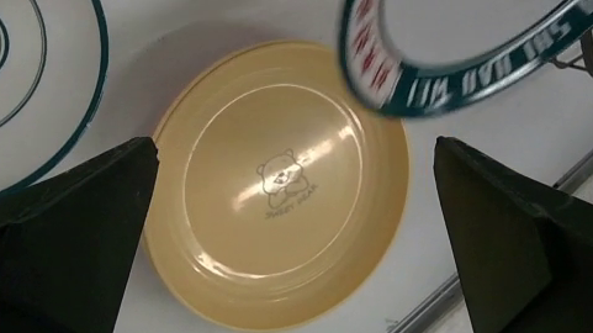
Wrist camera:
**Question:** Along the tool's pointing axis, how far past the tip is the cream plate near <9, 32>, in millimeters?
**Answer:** Still 118 mm.

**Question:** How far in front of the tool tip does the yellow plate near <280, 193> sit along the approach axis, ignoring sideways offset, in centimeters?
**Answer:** 8.3 cm in the pointing direction.

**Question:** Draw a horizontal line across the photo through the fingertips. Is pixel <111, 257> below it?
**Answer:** Yes.

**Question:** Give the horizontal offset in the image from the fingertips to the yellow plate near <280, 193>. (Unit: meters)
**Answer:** Maybe 0.015 m left.

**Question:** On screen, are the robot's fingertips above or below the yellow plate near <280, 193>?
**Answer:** In the photo, the robot's fingertips are above the yellow plate near <280, 193>.

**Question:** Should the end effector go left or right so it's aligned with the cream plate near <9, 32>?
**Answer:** The cream plate near <9, 32>? left.

